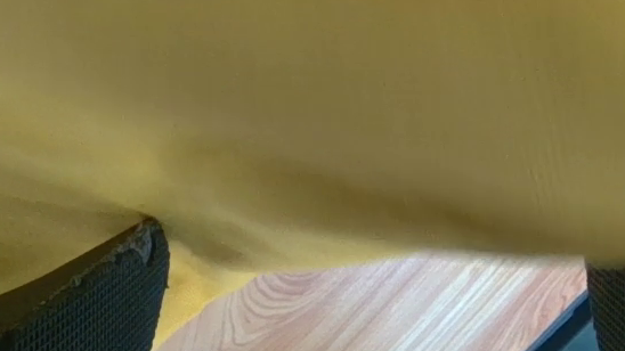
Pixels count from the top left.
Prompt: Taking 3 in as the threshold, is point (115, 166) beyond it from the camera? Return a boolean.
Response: true

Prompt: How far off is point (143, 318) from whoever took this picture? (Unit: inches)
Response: 5.4 in

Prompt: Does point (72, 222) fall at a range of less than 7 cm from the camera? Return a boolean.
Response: false

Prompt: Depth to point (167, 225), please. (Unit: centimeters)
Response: 14.7 cm

